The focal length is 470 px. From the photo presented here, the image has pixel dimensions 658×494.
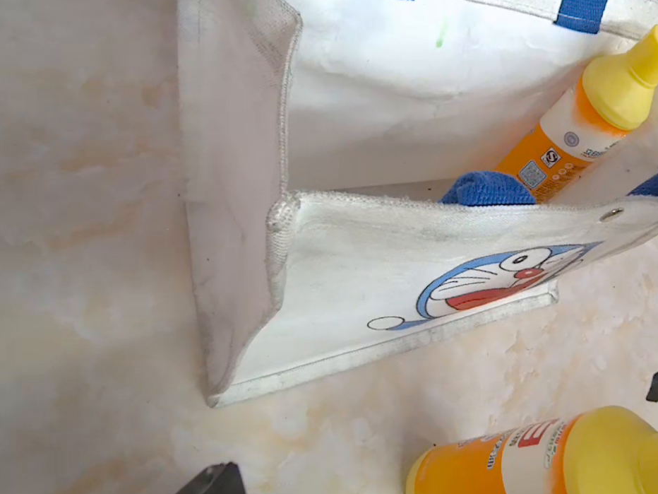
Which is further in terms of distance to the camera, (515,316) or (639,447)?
(515,316)

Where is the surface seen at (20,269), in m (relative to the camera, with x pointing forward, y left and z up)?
(0.354, 0.180, -0.012)

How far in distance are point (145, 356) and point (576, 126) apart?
1.059ft

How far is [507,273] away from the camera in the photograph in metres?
0.252

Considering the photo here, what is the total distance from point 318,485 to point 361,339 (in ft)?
0.315

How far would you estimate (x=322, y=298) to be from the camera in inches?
9.21

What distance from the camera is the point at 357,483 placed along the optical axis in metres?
0.345

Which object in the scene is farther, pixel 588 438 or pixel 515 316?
pixel 515 316

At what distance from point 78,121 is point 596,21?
1.227 ft

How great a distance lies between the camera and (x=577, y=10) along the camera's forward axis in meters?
0.273

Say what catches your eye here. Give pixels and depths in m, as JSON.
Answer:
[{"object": "shopping bag", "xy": [360, 112], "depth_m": 0.322}]

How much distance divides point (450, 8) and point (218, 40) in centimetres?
12.5

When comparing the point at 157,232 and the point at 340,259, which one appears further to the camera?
the point at 157,232

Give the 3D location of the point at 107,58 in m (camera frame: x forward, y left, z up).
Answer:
(0.426, 0.165, 0.140)

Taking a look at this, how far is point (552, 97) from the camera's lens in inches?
12.76

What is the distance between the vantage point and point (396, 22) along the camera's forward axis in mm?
255

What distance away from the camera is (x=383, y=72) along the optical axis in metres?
0.283

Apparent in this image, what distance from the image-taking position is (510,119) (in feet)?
1.144
